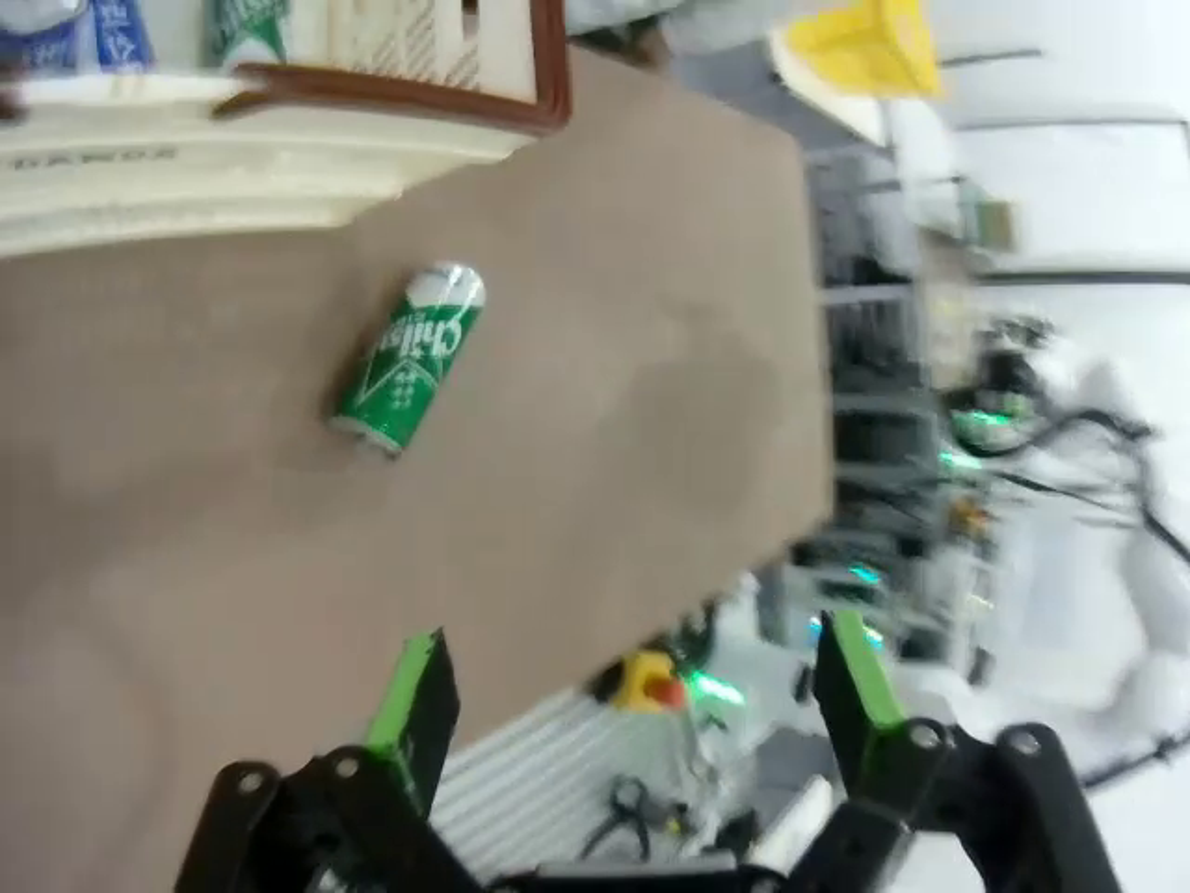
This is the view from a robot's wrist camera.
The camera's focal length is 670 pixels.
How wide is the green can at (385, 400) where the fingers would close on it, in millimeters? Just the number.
47
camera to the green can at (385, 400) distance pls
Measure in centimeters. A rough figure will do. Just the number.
40
